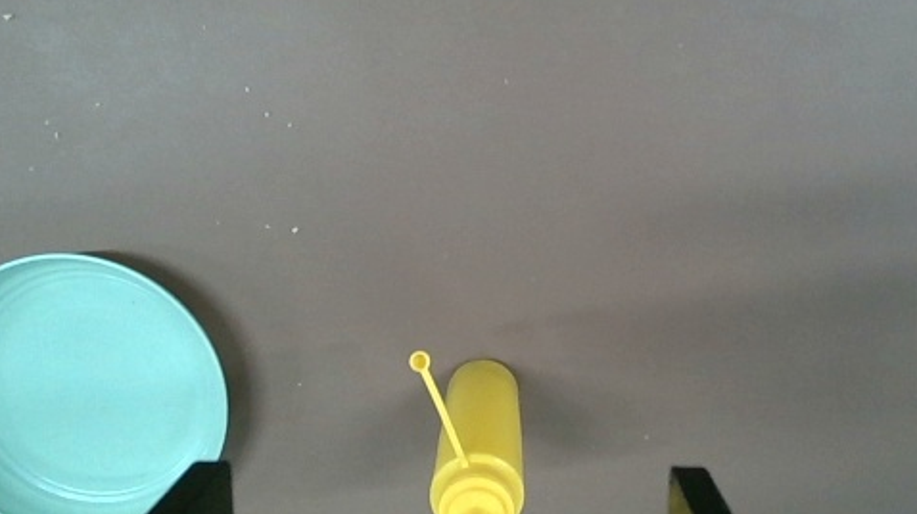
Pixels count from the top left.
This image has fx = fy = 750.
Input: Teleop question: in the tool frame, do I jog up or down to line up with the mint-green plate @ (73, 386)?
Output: down
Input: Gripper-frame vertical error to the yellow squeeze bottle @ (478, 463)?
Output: down: 89 mm
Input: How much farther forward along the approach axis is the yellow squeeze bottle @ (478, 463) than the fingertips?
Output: about 198 mm
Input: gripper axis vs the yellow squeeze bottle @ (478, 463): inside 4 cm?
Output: nope
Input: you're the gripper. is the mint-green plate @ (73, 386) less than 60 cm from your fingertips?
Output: yep
